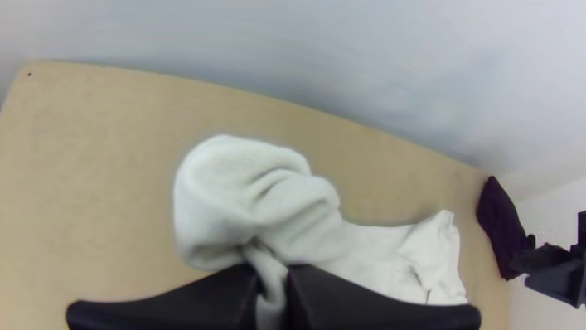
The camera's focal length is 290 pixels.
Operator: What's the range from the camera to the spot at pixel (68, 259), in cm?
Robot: I'd estimate 23.0 cm.
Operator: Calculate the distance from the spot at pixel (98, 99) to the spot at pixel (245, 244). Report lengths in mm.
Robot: My estimate is 345 mm.
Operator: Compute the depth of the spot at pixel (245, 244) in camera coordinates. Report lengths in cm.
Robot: Roughly 9.4 cm from the viewpoint.
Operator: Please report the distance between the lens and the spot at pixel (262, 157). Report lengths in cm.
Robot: I'd estimate 9.9 cm.
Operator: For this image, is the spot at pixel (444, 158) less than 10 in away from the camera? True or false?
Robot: false
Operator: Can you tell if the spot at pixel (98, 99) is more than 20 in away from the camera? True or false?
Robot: false
